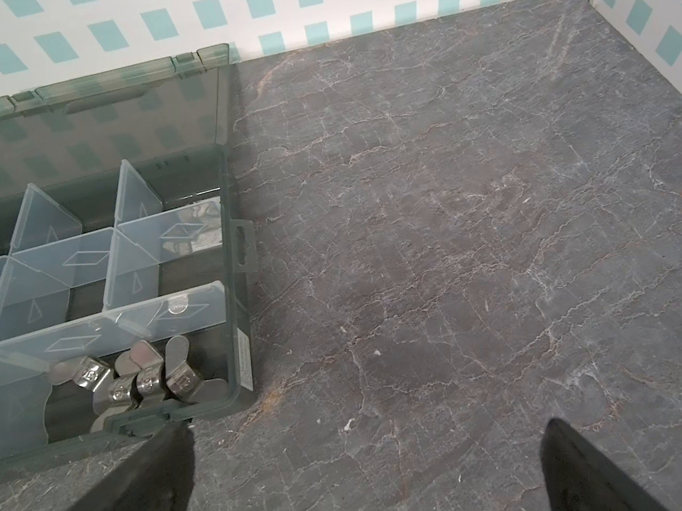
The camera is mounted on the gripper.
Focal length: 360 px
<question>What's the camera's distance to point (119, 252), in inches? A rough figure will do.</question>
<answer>10 inches</answer>
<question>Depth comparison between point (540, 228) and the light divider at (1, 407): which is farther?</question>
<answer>point (540, 228)</answer>
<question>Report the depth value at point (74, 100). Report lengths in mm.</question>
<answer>443 millimetres</answer>
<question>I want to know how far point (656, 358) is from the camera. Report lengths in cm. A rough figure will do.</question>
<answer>22 centimetres</answer>
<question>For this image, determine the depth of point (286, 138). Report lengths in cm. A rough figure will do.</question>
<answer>37 centimetres</answer>
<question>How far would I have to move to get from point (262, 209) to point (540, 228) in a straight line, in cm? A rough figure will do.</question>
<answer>24 centimetres</answer>
